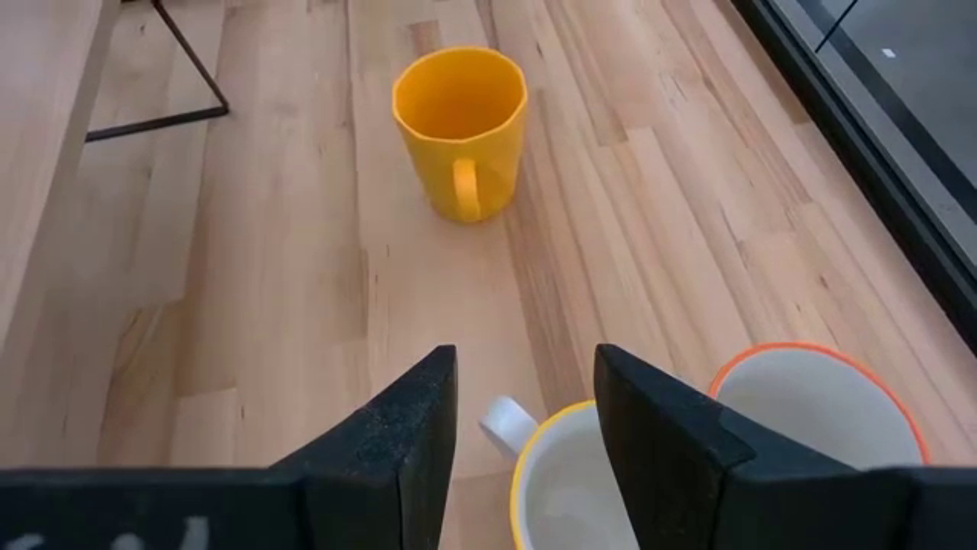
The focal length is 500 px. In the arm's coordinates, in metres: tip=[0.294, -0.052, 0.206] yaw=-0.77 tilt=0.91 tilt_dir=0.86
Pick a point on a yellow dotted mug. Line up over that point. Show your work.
Yellow dotted mug: at (460, 90)
Going straight down, the gripper lands at: (535, 460)
Error right in the picture ≈ -0.043 m
Error up in the picture ≈ 0.259 m
Picture right, in the arm's axes = (cos(yaw), sin(yaw)) = (cos(-0.77), sin(-0.77)) = (0.718, -0.696)
Picture up, in the arm's axes = (-sin(yaw), cos(yaw)) = (0.696, 0.718)
Move = error right × picture right + error up × picture up = -0.043 × (0.718, -0.696) + 0.259 × (0.696, 0.718) = (0.149, 0.216) m
New position = tip + move = (0.294, -0.052) + (0.149, 0.216) = (0.443, 0.164) m
Length of the move = √(0.149² + 0.216²) = 0.262 m
Already lined up (within 0.02 m)? 0.262 ≥ 0.02, so no
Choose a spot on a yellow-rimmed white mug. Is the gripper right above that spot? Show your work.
Yellow-rimmed white mug: at (568, 514)
Going straight down, the gripper lands at: (535, 460)
Error right in the picture ≈ 0.017 m
Error up in the picture ≈ -0.014 m
Picture right, in the arm's axes = (cos(yaw), sin(yaw)) = (cos(-0.77), sin(-0.77)) = (0.718, -0.696)
Picture up, in the arm's axes = (-sin(yaw), cos(yaw)) = (0.696, 0.718)
Move = error right × picture right + error up × picture up = 0.017 × (0.718, -0.696) + (-0.014) × (0.696, 0.718) = (0.002, -0.022) m
New position = tip + move = (0.294, -0.052) + (0.002, -0.022) = (0.296, -0.074) m
Length of the move = √(0.002² + (-0.022)²) = 0.022 m
Lined up (within 0.02 m)? 0.022 ≥ 0.02, so no
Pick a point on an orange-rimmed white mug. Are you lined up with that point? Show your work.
Orange-rimmed white mug: at (791, 384)
Going straight down, the gripper lands at: (535, 460)
Error right in the picture ≈ 0.120 m
Error up in the picture ≈ 0.034 m
Picture right, in the arm's axes = (cos(yaw), sin(yaw)) = (cos(-0.77), sin(-0.77)) = (0.718, -0.696)
Picture up, in the arm's axes = (-sin(yaw), cos(yaw)) = (0.696, 0.718)
Move = error right × picture right + error up × picture up = 0.120 × (0.718, -0.696) + 0.034 × (0.696, 0.718) = (0.110, -0.059) m
New position = tip + move = (0.294, -0.052) + (0.110, -0.059) = (0.404, -0.111) m
Length of the move = √(0.110² + (-0.059)²) = 0.125 m
Lined up (within 0.02 m)? 0.125 ≥ 0.02, so no
